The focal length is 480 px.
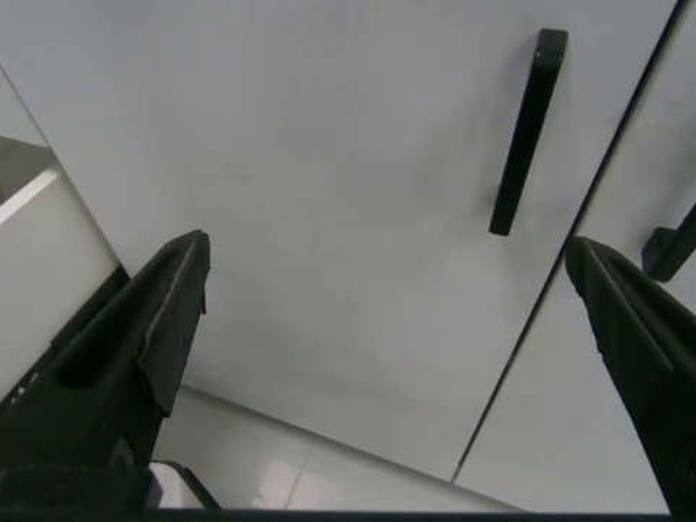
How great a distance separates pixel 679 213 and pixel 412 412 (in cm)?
33.0

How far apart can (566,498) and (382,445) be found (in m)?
0.212

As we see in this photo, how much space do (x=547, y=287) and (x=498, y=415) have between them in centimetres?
18.0

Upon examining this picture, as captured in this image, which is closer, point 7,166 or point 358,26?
point 358,26

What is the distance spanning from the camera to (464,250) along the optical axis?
305 millimetres

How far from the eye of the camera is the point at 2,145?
0.670 meters

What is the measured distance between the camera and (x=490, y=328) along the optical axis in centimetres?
34.8

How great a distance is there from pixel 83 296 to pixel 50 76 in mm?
258

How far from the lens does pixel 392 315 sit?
15.17 inches

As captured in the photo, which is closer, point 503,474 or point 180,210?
point 180,210

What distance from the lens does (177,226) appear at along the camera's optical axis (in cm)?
40.6

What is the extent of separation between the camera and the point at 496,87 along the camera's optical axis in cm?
22.1

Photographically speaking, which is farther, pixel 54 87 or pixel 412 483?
pixel 412 483

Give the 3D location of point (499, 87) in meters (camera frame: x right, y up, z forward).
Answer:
(0.071, 0.081, 0.221)

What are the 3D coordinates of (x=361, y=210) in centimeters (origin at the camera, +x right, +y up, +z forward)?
(0.9, 3.3, 31.4)

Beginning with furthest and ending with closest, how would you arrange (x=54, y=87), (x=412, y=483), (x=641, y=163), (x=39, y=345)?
(x=412, y=483) > (x=39, y=345) > (x=54, y=87) > (x=641, y=163)

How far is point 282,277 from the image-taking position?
407mm

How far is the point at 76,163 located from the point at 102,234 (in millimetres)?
119

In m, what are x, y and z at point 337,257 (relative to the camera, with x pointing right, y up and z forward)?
(-0.008, 0.003, 0.359)

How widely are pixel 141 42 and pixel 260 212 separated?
0.429 feet

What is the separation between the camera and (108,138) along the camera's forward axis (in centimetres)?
35.1

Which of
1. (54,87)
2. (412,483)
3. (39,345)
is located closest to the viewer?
(54,87)

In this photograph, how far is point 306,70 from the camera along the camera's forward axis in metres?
0.251
